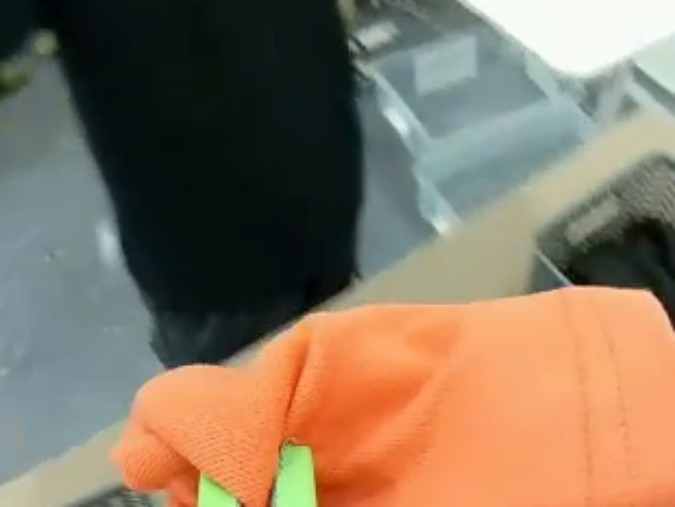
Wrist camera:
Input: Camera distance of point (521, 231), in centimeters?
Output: 93.0 cm
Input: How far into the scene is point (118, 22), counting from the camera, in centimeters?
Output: 67.3 cm
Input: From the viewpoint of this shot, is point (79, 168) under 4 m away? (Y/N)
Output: Y
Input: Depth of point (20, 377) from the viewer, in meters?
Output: 1.758 m
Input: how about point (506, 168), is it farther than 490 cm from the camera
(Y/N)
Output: N
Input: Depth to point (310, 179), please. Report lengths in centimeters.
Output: 91.9 cm
